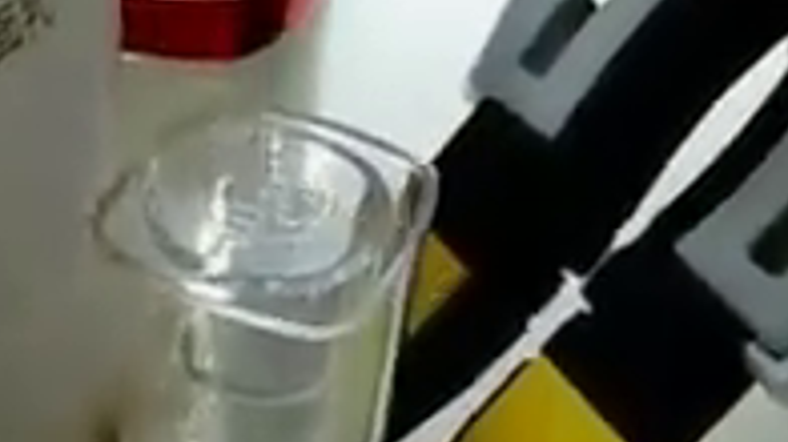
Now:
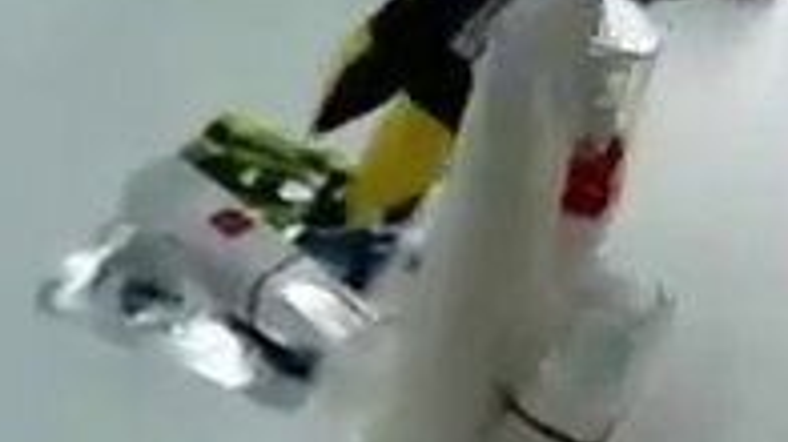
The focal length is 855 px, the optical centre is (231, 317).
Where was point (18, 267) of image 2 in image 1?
out of view
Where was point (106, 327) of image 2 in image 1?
out of view
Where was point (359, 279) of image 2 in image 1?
hidden
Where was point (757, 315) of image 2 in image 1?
hidden
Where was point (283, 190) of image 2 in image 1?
out of view
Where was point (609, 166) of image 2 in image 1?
out of view
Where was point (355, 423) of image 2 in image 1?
out of view
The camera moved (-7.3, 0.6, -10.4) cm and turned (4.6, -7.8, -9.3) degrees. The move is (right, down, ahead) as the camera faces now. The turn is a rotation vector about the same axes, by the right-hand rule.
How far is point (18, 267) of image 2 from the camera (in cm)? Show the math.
Same point in image 1: out of view, so can't triangulate
Estimated depth ≈ 35.6 cm
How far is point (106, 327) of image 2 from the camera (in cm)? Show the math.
Same point in image 1: out of view, so can't triangulate
Estimated depth ≈ 33.2 cm
